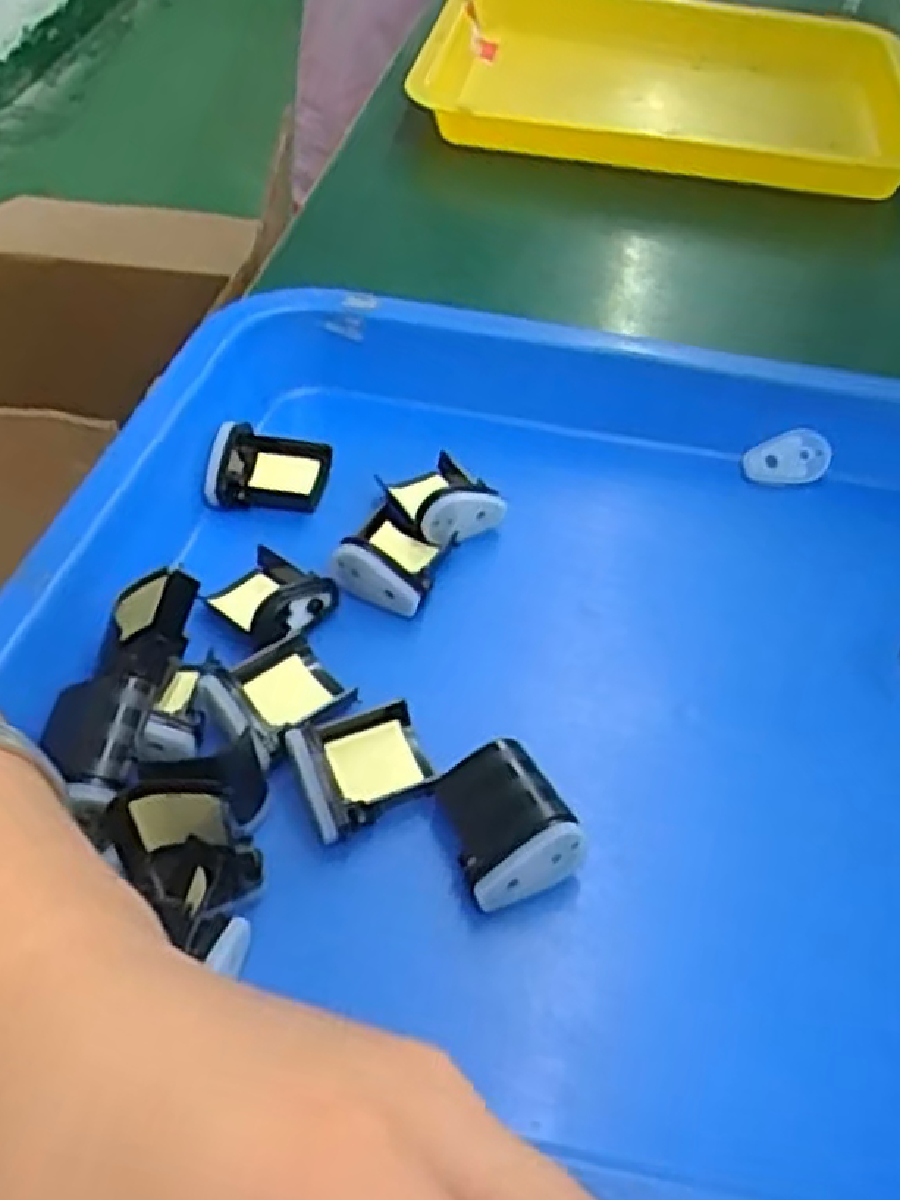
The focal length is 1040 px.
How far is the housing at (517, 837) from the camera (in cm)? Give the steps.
Edge pixels: (478, 748), (539, 895)
True size ≈ 4.8 cm
Size in pixels = √((539 - 478)² + (895 - 748)²) = 159 px
Depth = focal length · true size / size in pixels = 1040 · 4.8 / 159 = 31.4 cm
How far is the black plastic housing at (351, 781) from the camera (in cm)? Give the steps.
Edge pixels: (303, 793), (421, 749)
True size ≈ 3.9 cm
Size in pixels = √((421 - 303)² + (793 - 749)²) = 126 px
Depth = focal length · true size / size in pixels = 1040 · 3.9 / 126 = 32.2 cm
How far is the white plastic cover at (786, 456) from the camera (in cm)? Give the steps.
Edge pixels: (740, 462), (832, 454)
True size ≈ 3.9 cm
Size in pixels = √((832 - 740)² + (462 - 454)²) = 92 px
Depth = focal length · true size / size in pixels = 1040 · 3.9 / 92 = 44.1 cm
